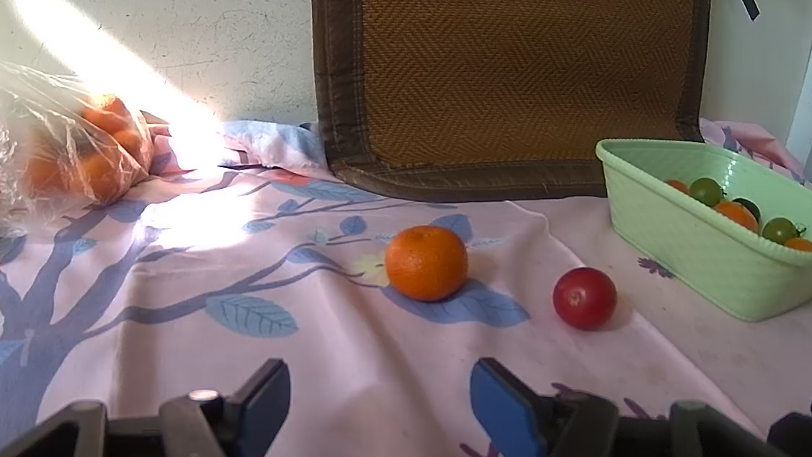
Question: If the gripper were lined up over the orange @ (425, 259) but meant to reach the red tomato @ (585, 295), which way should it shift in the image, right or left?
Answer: Right.

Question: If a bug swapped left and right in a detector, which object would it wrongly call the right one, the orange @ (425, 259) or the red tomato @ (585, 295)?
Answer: The orange.

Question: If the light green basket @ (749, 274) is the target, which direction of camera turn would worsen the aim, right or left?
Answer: Left.

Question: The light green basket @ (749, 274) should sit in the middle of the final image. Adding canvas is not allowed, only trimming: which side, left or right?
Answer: Left.

